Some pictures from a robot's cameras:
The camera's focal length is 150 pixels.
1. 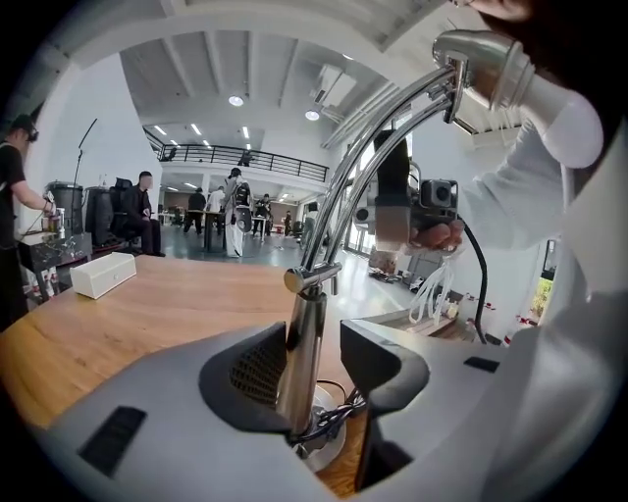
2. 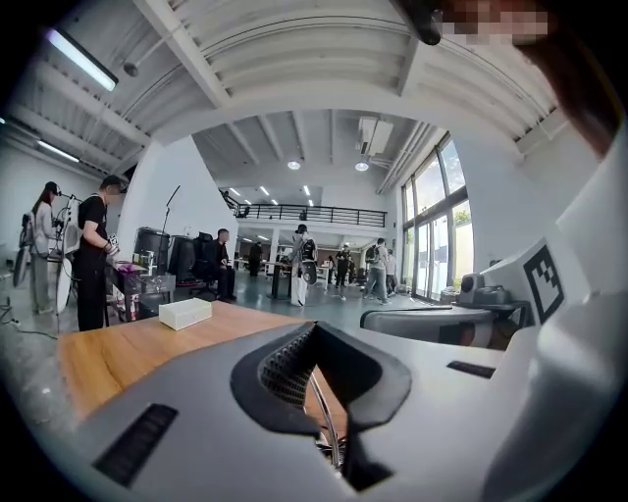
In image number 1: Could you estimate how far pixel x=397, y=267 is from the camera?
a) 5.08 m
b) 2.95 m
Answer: b)
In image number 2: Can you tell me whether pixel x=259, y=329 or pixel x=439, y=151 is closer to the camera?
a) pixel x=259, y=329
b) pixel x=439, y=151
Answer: a)
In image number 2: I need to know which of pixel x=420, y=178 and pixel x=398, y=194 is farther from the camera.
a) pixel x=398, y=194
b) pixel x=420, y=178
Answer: a)
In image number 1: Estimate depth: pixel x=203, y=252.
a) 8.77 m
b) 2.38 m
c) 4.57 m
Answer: b)
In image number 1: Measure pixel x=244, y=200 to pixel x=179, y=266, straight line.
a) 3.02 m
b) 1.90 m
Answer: b)
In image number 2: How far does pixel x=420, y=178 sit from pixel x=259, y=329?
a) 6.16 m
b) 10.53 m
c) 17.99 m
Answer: a)
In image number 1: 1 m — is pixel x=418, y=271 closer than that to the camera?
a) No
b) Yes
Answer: a)
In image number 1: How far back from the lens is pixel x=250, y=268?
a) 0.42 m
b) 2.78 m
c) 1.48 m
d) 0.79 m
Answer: d)
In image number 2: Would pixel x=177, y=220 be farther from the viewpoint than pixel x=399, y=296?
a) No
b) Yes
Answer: a)
